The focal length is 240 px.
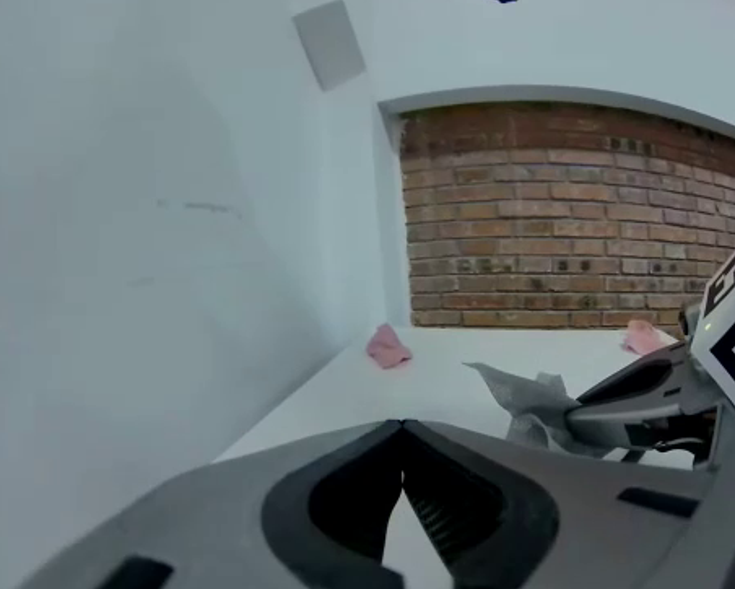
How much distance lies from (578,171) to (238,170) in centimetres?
91.9

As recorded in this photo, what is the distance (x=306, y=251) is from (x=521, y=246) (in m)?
0.636

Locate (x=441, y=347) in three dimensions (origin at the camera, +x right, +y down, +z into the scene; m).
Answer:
(0.156, 0.113, 0.498)

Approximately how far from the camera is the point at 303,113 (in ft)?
1.829

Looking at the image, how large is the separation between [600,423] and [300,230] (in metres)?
0.602

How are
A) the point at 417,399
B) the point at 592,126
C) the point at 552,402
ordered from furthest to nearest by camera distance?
the point at 592,126 → the point at 417,399 → the point at 552,402

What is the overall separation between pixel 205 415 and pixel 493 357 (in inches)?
19.79

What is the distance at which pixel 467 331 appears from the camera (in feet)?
1.888

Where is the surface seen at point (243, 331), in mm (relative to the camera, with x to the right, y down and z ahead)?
(-217, 62, 409)

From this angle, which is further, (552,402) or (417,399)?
(417,399)

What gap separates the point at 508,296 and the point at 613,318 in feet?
1.290

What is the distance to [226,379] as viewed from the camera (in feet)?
1.205

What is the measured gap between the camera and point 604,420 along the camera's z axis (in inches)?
4.15

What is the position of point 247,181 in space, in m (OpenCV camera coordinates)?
(-0.226, -0.209, 0.422)

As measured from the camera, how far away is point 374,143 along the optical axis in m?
0.617

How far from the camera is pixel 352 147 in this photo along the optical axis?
621 millimetres

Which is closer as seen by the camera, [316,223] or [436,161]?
[316,223]

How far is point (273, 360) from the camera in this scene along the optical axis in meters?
0.469

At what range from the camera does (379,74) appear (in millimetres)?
595

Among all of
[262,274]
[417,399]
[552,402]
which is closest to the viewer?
[552,402]

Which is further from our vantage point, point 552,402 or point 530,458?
point 552,402

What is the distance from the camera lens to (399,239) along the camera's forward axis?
780mm

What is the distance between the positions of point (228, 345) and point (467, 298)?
2.252ft
